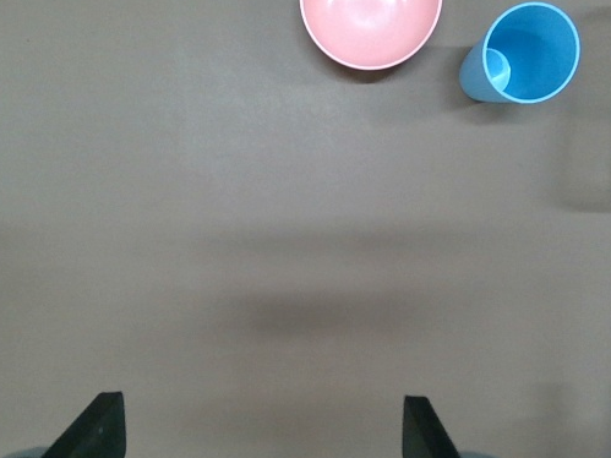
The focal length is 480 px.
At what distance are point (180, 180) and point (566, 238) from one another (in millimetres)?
435

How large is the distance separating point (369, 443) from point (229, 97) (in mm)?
435

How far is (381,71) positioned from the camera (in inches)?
19.92

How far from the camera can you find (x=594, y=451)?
569 millimetres

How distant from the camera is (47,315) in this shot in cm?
54.5

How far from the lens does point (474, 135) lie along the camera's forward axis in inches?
20.28

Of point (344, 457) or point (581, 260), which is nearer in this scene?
point (581, 260)

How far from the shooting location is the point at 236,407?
0.561 m

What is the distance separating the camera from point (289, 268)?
21.10 inches

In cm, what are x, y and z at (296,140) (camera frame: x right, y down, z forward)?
(-0.9, -9.6, 51.6)

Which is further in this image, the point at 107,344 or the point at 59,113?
the point at 107,344

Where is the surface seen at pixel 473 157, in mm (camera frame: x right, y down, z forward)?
(183, -78, 519)

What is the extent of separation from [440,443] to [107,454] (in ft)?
0.306

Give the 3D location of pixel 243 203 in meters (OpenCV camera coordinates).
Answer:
(-0.069, -0.028, 0.526)

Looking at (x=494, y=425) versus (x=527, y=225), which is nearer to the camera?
(x=527, y=225)

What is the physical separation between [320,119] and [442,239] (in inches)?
7.48

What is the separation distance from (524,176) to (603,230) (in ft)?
0.361

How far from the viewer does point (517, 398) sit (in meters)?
0.559

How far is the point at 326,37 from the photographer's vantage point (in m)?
0.474

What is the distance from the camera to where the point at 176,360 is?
0.552 meters

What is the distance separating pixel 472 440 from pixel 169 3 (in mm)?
604
